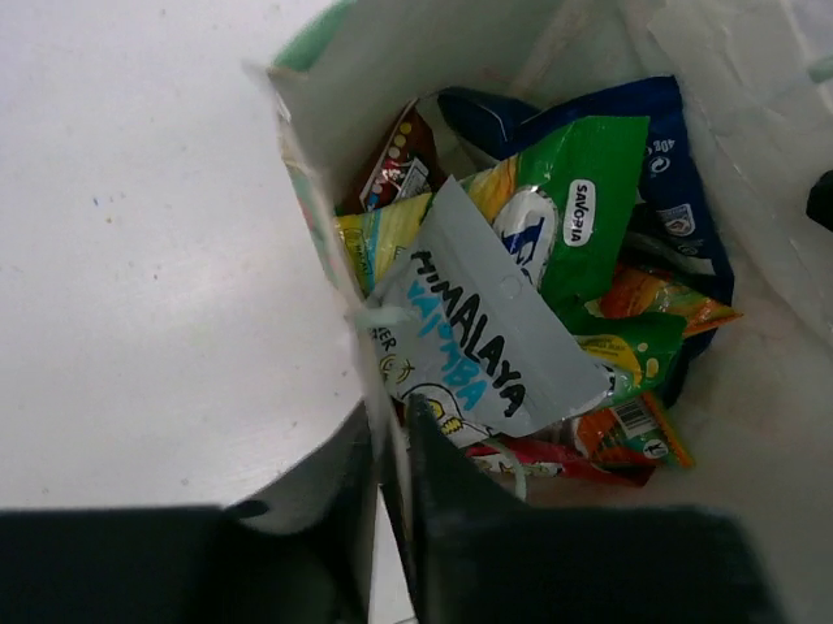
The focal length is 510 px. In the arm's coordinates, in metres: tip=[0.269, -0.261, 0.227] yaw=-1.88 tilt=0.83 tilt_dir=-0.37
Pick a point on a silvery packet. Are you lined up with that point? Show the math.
Silvery packet: pixel (482, 341)
Going straight down, the gripper lands at: (394, 376)
Offset right in the image ≈ 0.030 m
Offset up in the image ≈ 0.015 m
Image right, in the arm's axes = (cos(yaw), sin(yaw)) = (cos(-1.88), sin(-1.88)) = (-0.304, -0.953)
Image up, in the arm's axes = (-sin(yaw), cos(yaw)) = (0.953, -0.304)
Move = offset right · image right + offset up · image up = 0.030 · (-0.304, -0.953) + 0.015 · (0.953, -0.304) = (0.005, -0.033) m
New position = tip + move = (0.269, -0.261) + (0.005, -0.033) = (0.274, -0.294) m
Length of the move = √(0.005² + (-0.033)²) = 0.033 m
Lined up (within 0.02 m)? 0.033 ≥ 0.02, so no
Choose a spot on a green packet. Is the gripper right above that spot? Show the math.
Green packet: pixel (579, 215)
Going straight down, the gripper lands at: (394, 376)
Offset right in the image ≈ 0.062 m
Offset up in the image ≈ 0.059 m
Image right, in the arm's axes = (cos(yaw), sin(yaw)) = (cos(-1.88), sin(-1.88)) = (-0.304, -0.953)
Image up, in the arm's axes = (-sin(yaw), cos(yaw)) = (0.953, -0.304)
Move = offset right · image right + offset up · image up = 0.062 · (-0.304, -0.953) + 0.059 · (0.953, -0.304) = (0.037, -0.077) m
New position = tip + move = (0.269, -0.261) + (0.037, -0.077) = (0.306, -0.338) m
Length of the move = √(0.037² + (-0.077)²) = 0.085 m
Lined up (within 0.02 m)? 0.085 ≥ 0.02, so no
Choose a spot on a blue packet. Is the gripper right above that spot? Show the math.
Blue packet: pixel (677, 195)
Going straight down, the gripper lands at: (394, 376)
Offset right in the image ≈ 0.107 m
Offset up in the image ≈ 0.071 m
Image right, in the arm's axes = (cos(yaw), sin(yaw)) = (cos(-1.88), sin(-1.88)) = (-0.304, -0.953)
Image up, in the arm's axes = (-sin(yaw), cos(yaw)) = (0.953, -0.304)
Move = offset right · image right + offset up · image up = 0.107 · (-0.304, -0.953) + 0.071 · (0.953, -0.304) = (0.035, -0.124) m
New position = tip + move = (0.269, -0.261) + (0.035, -0.124) = (0.304, -0.385) m
Length of the move = √(0.035² + (-0.124)²) = 0.129 m
Lined up (within 0.02 m)? 0.129 ≥ 0.02, so no
